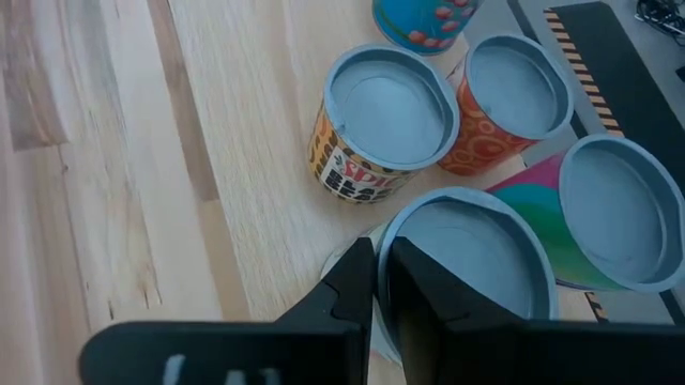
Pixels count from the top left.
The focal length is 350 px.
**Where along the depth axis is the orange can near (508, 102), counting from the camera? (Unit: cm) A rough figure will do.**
Roughly 18 cm.

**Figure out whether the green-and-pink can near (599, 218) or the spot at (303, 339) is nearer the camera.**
The spot at (303, 339).

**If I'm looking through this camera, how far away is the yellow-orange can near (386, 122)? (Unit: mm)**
Roughly 158 mm.

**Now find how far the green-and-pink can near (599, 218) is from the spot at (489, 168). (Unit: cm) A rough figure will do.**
Roughly 8 cm.

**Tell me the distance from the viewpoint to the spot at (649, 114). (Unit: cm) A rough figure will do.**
Roughly 168 cm.

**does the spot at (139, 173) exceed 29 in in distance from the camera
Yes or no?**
No.

